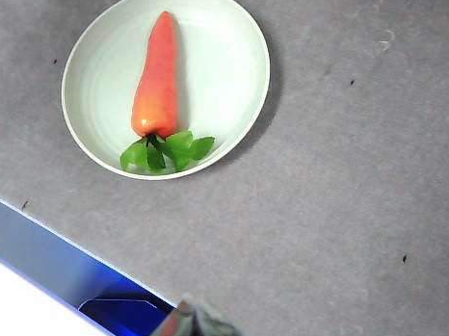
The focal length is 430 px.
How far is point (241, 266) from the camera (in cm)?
37.3
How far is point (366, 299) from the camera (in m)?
0.348
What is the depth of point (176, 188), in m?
0.401
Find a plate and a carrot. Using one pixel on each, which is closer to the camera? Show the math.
Plate: pixel (223, 56), depth ≈ 42.3 cm
Carrot: pixel (154, 107), depth ≈ 38.2 cm
Comparison: 38.2 < 42.3
Answer: carrot
